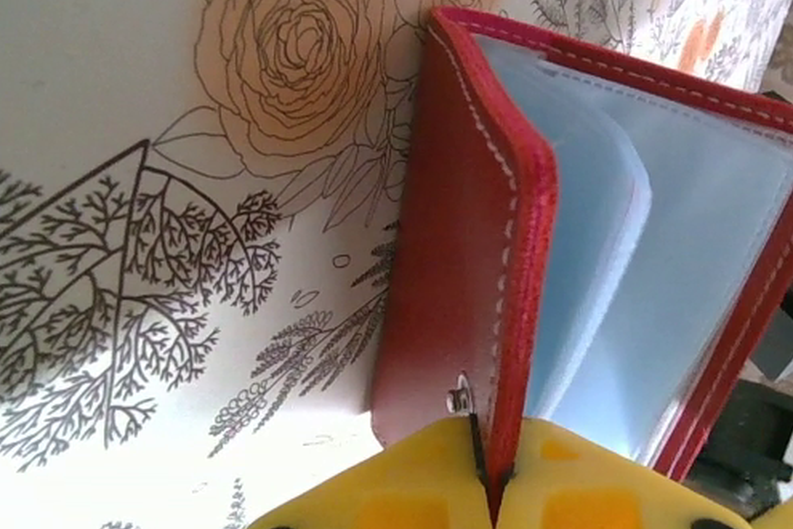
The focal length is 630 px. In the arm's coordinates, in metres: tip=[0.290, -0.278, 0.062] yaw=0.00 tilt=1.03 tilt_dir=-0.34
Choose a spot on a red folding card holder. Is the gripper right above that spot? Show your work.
Red folding card holder: at (462, 238)
Spot straight below the gripper: (267, 321)
Offset right in the image: about 0.017 m
Offset up in the image: about 0.022 m
Image right, in the arm's axes = (cos(yaw), sin(yaw)) = (cos(0.00), sin(0.00)) = (1.000, 0.000)
Image up, in the arm's axes = (-sin(yaw), cos(yaw)) = (0.000, 1.000)
Move = offset right * image right + offset up * image up = 0.017 * (1.000, 0.000) + 0.022 * (0.000, 1.000) = (0.017, 0.022) m
New position = tip + move = (0.290, -0.278) + (0.017, 0.022) = (0.307, -0.256) m
Distance to move = sqrt(0.017^2 + 0.022^2) = 0.028 m
Lined up (within 0.02 m)? 0.028 >= 0.02, so no
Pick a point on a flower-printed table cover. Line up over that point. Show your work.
Flower-printed table cover: at (106, 31)
Spot straight below the gripper: (267, 321)
Offset right in the image: about -0.006 m
Offset up in the image: about 0.058 m
Image right, in the arm's axes = (cos(yaw), sin(yaw)) = (cos(0.00), sin(0.00)) = (1.000, 0.000)
Image up, in the arm's axes = (-sin(yaw), cos(yaw)) = (0.000, 1.000)
Move = offset right * image right + offset up * image up = -0.006 * (1.000, 0.000) + 0.058 * (0.000, 1.000) = (-0.006, 0.058) m
New position = tip + move = (0.290, -0.278) + (-0.006, 0.058) = (0.284, -0.220) m
Distance to move = sqrt((-0.006)^2 + 0.058^2) = 0.058 m
Lined up to begin with (within 0.02 m)? 0.058 >= 0.02, so no
